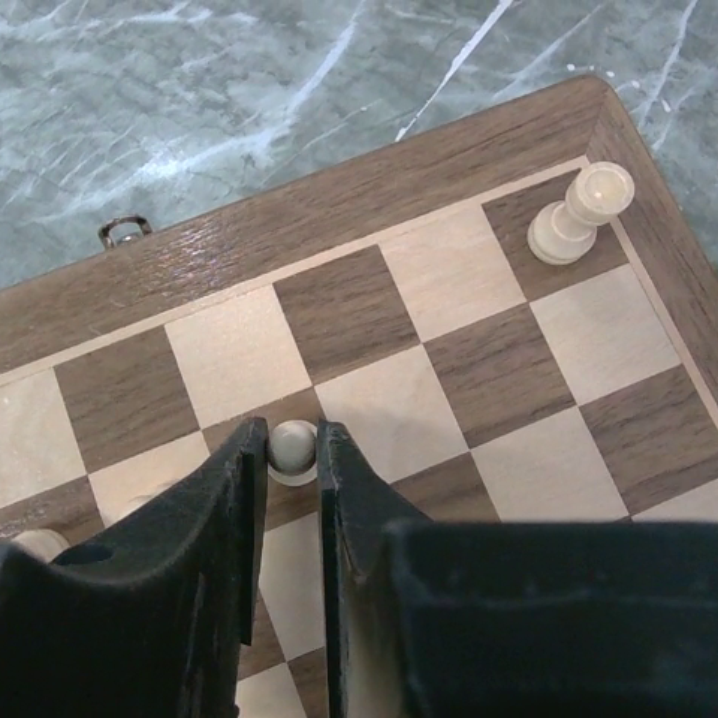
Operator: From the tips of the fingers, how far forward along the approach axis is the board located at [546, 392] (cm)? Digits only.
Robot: 1.9
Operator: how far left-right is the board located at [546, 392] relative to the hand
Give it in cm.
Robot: 6.5 to the right
